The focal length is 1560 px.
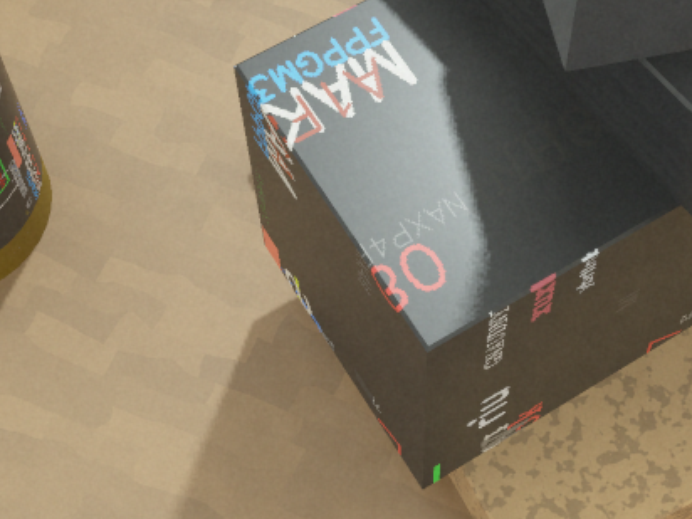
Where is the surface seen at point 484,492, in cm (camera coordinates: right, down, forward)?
(3.6, 6.0, 40.3)

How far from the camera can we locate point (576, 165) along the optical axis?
0.339 m

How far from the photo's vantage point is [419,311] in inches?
12.78

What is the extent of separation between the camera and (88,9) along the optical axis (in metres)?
0.499

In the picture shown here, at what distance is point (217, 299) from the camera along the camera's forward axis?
0.453m

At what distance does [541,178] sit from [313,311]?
0.100m

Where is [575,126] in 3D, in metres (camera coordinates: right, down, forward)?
(0.051, -0.029, 0.343)

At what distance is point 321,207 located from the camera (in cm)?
34.4

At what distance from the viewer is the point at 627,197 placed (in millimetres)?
335

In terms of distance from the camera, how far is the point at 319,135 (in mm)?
344

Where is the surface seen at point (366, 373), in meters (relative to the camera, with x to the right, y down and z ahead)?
(0.005, 0.029, 0.393)

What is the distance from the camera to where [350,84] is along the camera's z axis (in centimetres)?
35.0

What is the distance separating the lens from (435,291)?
327mm
